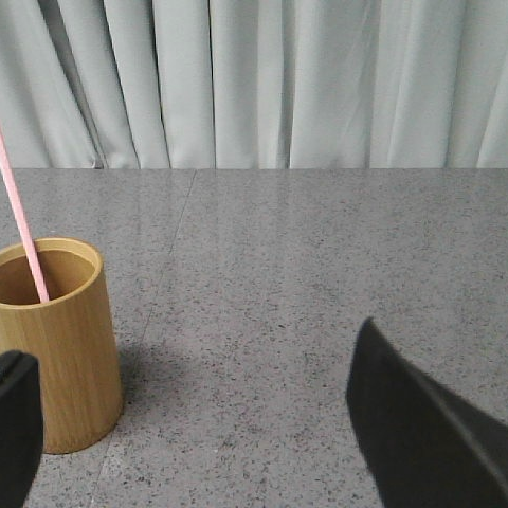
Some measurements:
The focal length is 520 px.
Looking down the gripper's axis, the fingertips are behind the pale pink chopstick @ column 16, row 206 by 0.243 m.
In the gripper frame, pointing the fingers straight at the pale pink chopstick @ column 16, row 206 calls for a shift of 0.117 m to the left and 0.032 m down.
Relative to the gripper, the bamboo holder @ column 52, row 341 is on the left.
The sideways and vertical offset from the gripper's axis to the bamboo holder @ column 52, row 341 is 0.082 m to the left and 0.097 m down.
